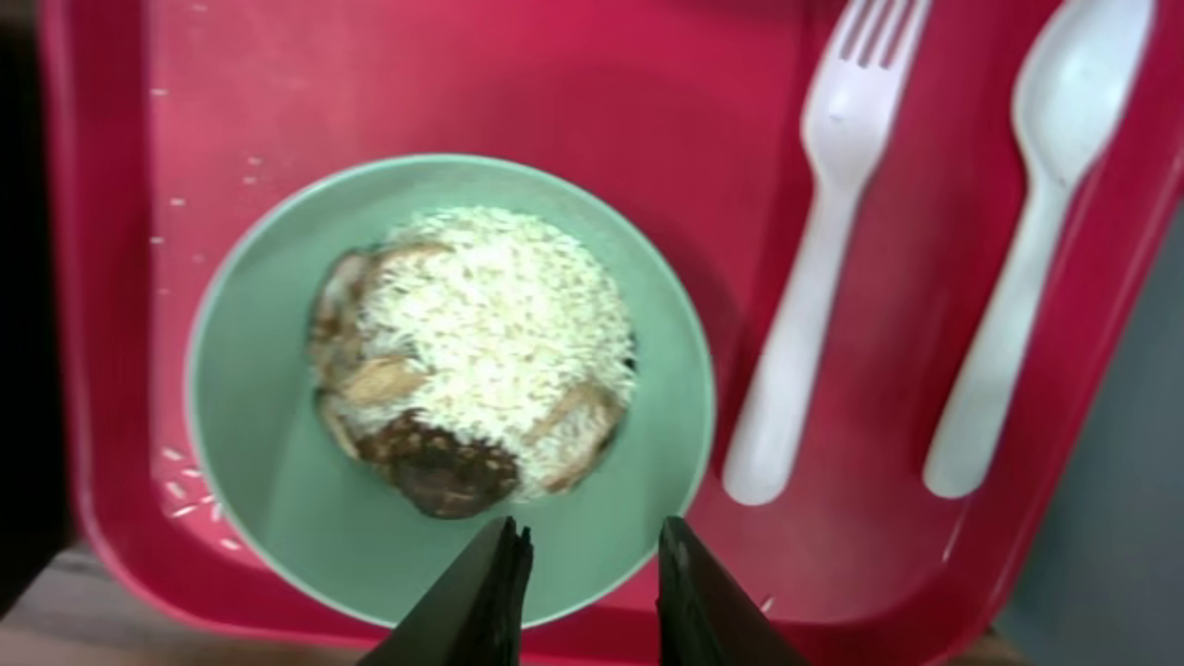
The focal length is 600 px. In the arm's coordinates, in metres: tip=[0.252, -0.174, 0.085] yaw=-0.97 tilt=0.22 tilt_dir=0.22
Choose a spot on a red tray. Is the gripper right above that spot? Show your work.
Red tray: pixel (224, 98)
Spot straight below the gripper: (568, 386)
Error right in the picture ≈ -0.092 m
Error up in the picture ≈ 0.076 m
Picture right, in the arm's axes = (cos(yaw), sin(yaw)) = (cos(-0.97), sin(-0.97)) = (0.565, -0.825)
Picture up, in the arm's axes = (-sin(yaw), cos(yaw)) = (0.825, 0.565)
Move = error right × picture right + error up × picture up = -0.092 × (0.565, -0.825) + 0.076 × (0.825, 0.565) = (0.011, 0.119) m
Target = tip + move = (0.252, -0.174) + (0.011, 0.119) = (0.263, -0.055) m
Distance to move = √(0.011² + 0.119²) = 0.120 m
Lined up (within 0.02 m)? 0.120 ≥ 0.02, so no
